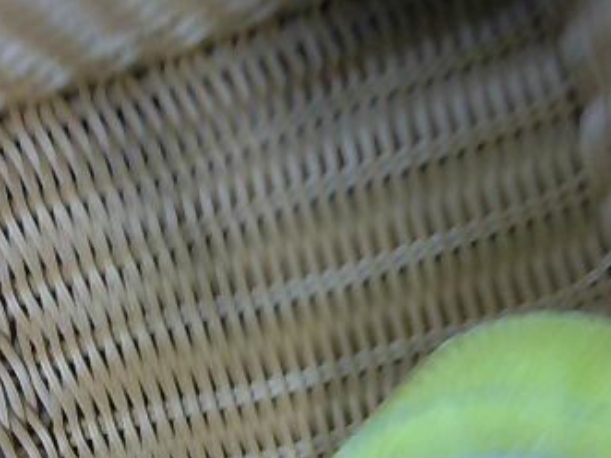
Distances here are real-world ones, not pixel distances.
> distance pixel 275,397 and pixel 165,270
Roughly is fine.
5 cm
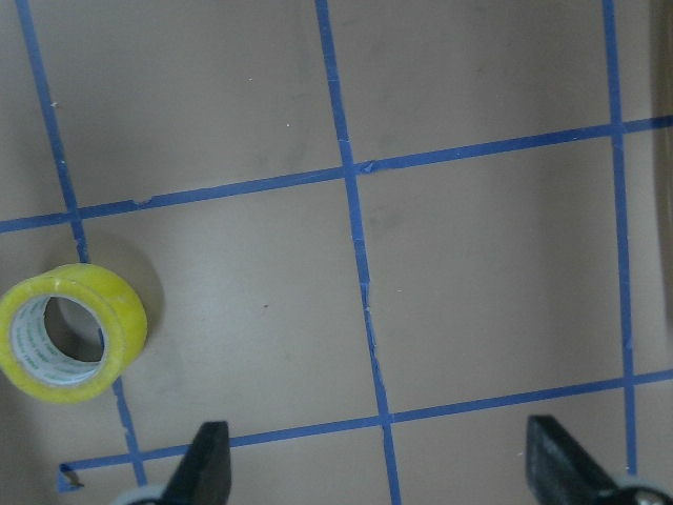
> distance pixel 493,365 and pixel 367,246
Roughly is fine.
17 cm
